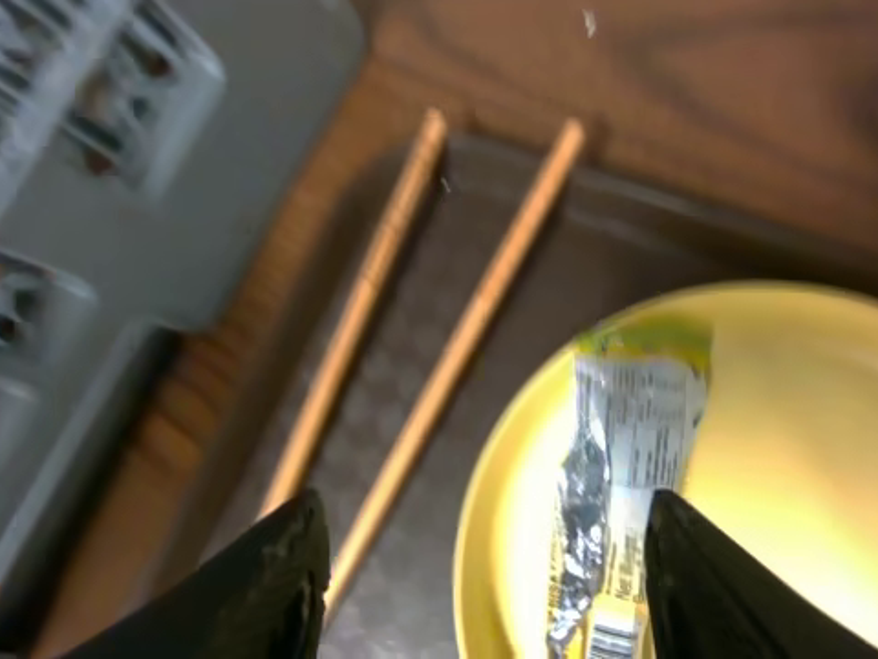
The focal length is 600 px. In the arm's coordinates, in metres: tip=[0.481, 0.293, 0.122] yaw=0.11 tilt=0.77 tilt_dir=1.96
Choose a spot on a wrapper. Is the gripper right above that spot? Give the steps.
Wrapper: at (626, 440)
Going straight down, the gripper lands at: (558, 530)
Error right in the image ≈ 0.022 m
Error up in the image ≈ 0.027 m
Image right, in the arm's axes = (cos(yaw), sin(yaw)) = (cos(0.11), sin(0.11)) = (0.994, 0.110)
Image up, in the arm's axes = (-sin(yaw), cos(yaw)) = (-0.110, 0.994)
Move = error right × image right + error up × image up = 0.022 × (0.994, 0.110) + 0.027 × (-0.110, 0.994) = (0.019, 0.029) m
Goal = tip + move = (0.481, 0.293) + (0.019, 0.029) = (0.500, 0.322) m
Length of the move = √(0.019² + 0.029²) = 0.035 m
Lined up (within 0.02 m)? 0.035 ≥ 0.02, so no
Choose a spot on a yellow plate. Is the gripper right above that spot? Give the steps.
Yellow plate: at (851, 421)
Going straight down, the gripper lands at: (558, 530)
Error right in the image ≈ 0.091 m
Error up in the image ≈ 0.033 m
Image right, in the arm's axes = (cos(yaw), sin(yaw)) = (cos(0.11), sin(0.11)) = (0.994, 0.110)
Image up, in the arm's axes = (-sin(yaw), cos(yaw)) = (-0.110, 0.994)
Move = error right × image right + error up × image up = 0.091 × (0.994, 0.110) + 0.033 × (-0.110, 0.994) = (0.087, 0.043) m
Goal = tip + move = (0.481, 0.293) + (0.087, 0.043) = (0.568, 0.336) m
Length of the move = √(0.087² + 0.043²) = 0.097 m
Lined up (within 0.02 m)? 0.097 ≥ 0.02, so no
